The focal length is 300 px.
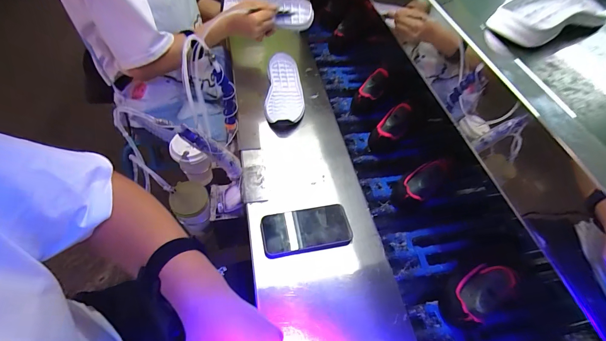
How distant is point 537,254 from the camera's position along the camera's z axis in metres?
0.639

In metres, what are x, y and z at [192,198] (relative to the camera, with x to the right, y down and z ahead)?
(-0.228, 0.058, 0.612)

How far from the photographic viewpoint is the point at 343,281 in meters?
0.622

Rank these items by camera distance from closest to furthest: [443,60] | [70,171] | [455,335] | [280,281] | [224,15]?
1. [70,171]
2. [455,335]
3. [280,281]
4. [224,15]
5. [443,60]

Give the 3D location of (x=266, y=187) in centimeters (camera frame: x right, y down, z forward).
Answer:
(-7.6, 3.6, 62.0)

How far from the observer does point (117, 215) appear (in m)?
0.346

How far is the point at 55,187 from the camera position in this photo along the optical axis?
28.7cm

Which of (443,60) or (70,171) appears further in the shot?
(443,60)

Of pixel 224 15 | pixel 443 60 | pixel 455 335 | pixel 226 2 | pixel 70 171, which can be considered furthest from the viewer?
pixel 443 60

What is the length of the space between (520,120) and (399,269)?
438 mm

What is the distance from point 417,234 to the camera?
64.0 centimetres

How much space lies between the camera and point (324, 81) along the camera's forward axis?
0.938 metres

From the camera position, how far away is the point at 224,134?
33.90 inches

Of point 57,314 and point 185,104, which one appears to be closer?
point 57,314

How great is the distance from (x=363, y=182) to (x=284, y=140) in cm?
21.5

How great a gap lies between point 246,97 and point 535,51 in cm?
65.5

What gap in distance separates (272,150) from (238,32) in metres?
0.316

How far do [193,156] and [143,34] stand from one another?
0.257 m

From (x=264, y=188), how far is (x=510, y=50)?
1.526 feet

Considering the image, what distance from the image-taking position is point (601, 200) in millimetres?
522

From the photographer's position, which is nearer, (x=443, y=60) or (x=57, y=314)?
(x=57, y=314)

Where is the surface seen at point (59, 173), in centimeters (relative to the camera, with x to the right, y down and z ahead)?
(-24.1, 0.3, 29.4)

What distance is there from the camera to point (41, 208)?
276 mm
